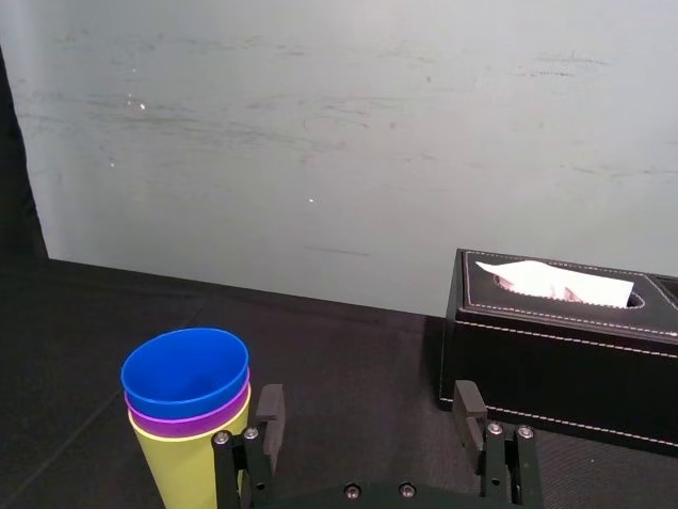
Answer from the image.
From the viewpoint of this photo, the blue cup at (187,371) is 25.0 centimetres away.
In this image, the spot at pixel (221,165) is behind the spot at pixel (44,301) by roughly 28.5 centimetres.
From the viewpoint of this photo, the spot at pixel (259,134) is 71.1 centimetres away.
